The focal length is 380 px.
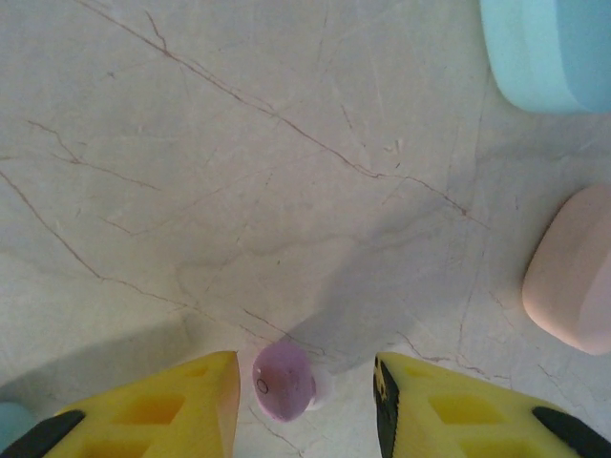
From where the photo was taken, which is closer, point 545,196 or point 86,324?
point 86,324

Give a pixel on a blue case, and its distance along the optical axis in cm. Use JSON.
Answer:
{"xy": [549, 49], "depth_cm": 8.7}

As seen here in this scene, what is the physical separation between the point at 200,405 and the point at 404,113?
86mm

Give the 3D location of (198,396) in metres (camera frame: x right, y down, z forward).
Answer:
(-0.019, 0.030, 0.068)

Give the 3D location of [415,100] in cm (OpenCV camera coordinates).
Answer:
(3.1, -3.6, 10.3)

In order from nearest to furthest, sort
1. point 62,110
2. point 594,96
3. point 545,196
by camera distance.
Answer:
point 62,110
point 594,96
point 545,196

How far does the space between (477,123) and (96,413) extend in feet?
0.391

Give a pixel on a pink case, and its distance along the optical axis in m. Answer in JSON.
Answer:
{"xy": [573, 273], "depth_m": 0.122}

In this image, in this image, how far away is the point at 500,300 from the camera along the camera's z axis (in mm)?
139

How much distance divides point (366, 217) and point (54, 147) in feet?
0.250

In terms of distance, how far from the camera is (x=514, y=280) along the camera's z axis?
0.454 ft

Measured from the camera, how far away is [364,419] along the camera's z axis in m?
0.128

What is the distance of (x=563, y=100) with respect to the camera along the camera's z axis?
9.5cm

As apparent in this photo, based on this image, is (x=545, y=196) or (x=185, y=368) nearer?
(x=185, y=368)

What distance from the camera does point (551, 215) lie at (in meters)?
0.137

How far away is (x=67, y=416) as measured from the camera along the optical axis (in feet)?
0.203

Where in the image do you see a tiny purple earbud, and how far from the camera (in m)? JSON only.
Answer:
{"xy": [284, 381], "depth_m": 0.092}

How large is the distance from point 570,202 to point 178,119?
13.4 cm

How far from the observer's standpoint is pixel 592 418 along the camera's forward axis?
19.1 cm

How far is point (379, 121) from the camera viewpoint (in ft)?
0.328
